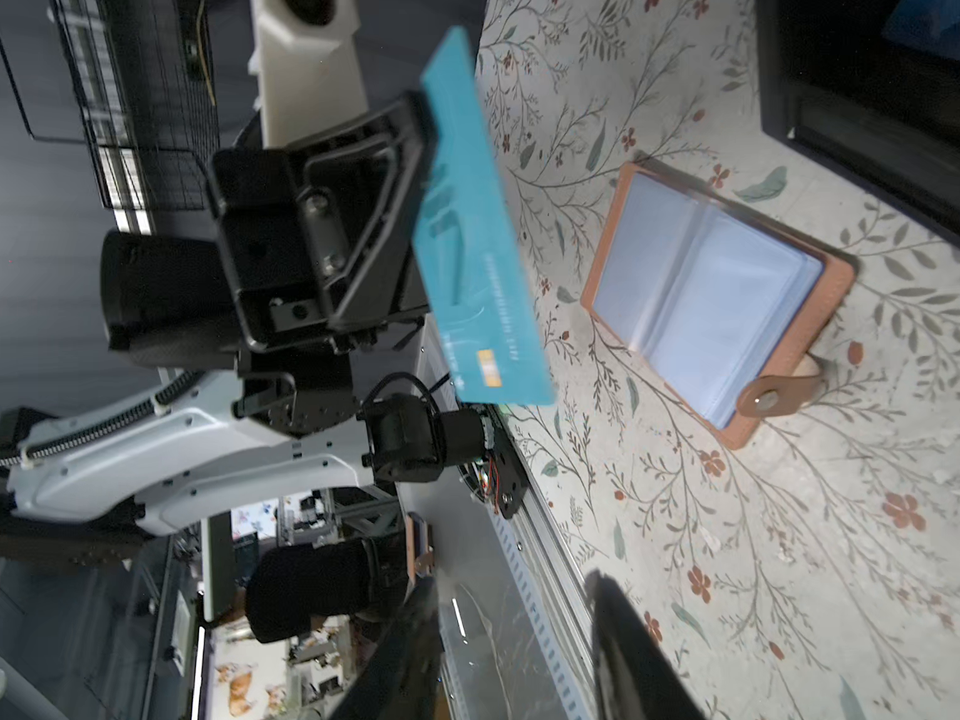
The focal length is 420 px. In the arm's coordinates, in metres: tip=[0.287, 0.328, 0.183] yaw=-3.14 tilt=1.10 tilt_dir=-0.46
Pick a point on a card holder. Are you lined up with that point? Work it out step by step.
Card holder: pixel (706, 289)
Where the gripper would land, going straight down: (876, 483)
Gap right in the image ≈ -0.078 m
Gap up in the image ≈ 0.083 m
Image right, in the arm's axes = (cos(yaw), sin(yaw)) = (cos(-3.14), sin(-3.14)) = (-1.000, -0.002)
Image up, in the arm's axes = (-sin(yaw), cos(yaw)) = (0.002, -1.000)
Move = gap right · image right + gap up · image up = -0.078 · (-1.000, -0.002) + 0.083 · (0.002, -1.000) = (0.078, -0.083) m
Goal = tip + move = (0.287, 0.328) + (0.078, -0.083) = (0.365, 0.245) m
Distance to move = √(0.078² + (-0.083)²) = 0.114 m
Lined up (within 0.02 m)? 0.114 ≥ 0.02, so no
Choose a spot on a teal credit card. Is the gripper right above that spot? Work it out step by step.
Teal credit card: pixel (476, 242)
Where the gripper would land, going straight down: (876, 483)
Gap right in the image ≈ -0.025 m
Gap up in the image ≈ 0.080 m
Image right, in the arm's axes = (cos(yaw), sin(yaw)) = (cos(-3.14), sin(-3.14)) = (-1.000, -0.002)
Image up, in the arm's axes = (-sin(yaw), cos(yaw)) = (0.002, -1.000)
Move = gap right · image right + gap up · image up = -0.025 · (-1.000, -0.002) + 0.080 · (0.002, -1.000) = (0.025, -0.080) m
Goal = tip + move = (0.287, 0.328) + (0.025, -0.080) = (0.312, 0.248) m
Distance to move = √(0.025² + (-0.080)²) = 0.084 m
Lined up (within 0.02 m)? 0.084 ≥ 0.02, so no
